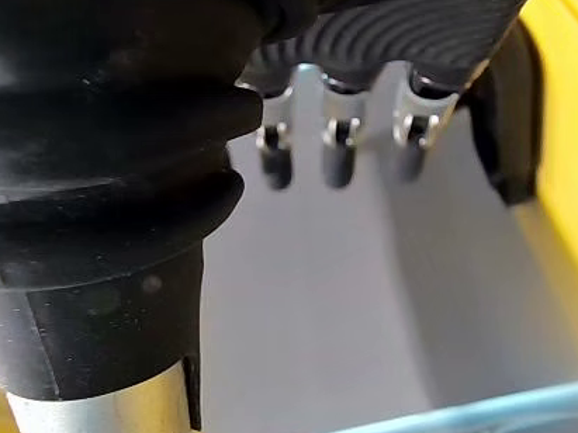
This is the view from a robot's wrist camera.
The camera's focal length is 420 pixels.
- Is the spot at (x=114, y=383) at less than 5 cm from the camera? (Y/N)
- N
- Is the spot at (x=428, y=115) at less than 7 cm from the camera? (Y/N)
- N
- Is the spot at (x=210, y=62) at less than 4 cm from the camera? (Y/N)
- N
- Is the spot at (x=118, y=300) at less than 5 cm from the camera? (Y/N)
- N
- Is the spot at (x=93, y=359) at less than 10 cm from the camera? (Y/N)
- Y
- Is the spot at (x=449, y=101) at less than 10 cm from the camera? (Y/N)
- N
